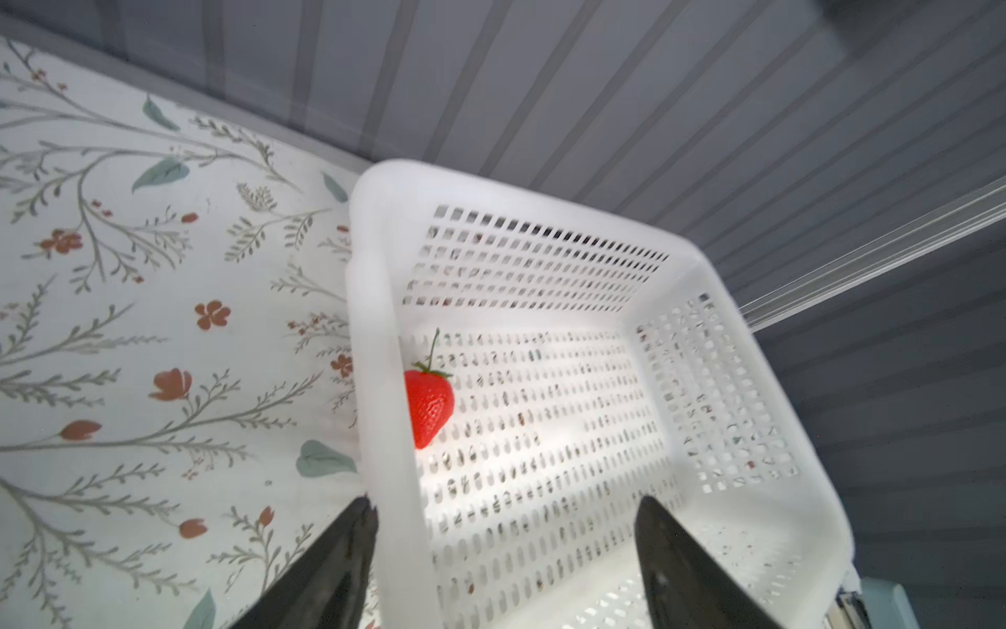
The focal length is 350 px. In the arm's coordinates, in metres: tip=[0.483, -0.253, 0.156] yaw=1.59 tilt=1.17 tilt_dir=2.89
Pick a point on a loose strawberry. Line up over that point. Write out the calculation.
Loose strawberry: at (429, 405)
Spot straight below the gripper: (368, 551)
Error right in the image ≈ 0.008 m
Error up in the image ≈ 0.063 m
Image right, in the arm's axes = (cos(yaw), sin(yaw)) = (cos(1.59), sin(1.59)) = (-0.019, 1.000)
Image up, in the arm's axes = (-sin(yaw), cos(yaw)) = (-1.000, -0.019)
Move = error right · image right + error up · image up = 0.008 · (-0.019, 1.000) + 0.063 · (-1.000, -0.019) = (-0.063, 0.007) m
Goal = tip + move = (0.483, -0.253) + (-0.063, 0.007) = (0.420, -0.246) m
Length of the move = √((-0.063)² + 0.007²) = 0.063 m
Lined up to begin with (within 0.02 m)? 0.063 ≥ 0.02, so no
